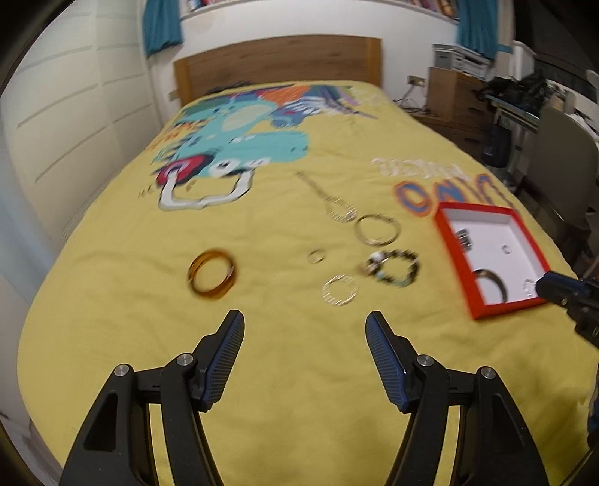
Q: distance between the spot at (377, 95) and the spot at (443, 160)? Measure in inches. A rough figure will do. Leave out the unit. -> 34
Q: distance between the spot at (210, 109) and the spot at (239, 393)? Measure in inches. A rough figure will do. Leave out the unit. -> 56
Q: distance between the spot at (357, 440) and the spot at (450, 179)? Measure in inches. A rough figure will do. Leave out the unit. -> 22
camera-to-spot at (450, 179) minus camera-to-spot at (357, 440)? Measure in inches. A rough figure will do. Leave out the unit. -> 12
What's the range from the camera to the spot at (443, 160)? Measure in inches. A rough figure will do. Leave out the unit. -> 21
